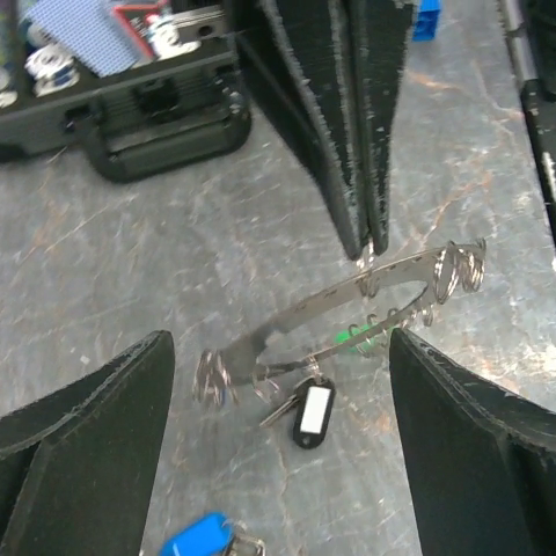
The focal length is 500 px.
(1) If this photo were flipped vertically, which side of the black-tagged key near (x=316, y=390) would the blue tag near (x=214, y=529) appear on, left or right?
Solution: left
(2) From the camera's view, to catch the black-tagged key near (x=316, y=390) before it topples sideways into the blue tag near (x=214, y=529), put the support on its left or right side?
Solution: left
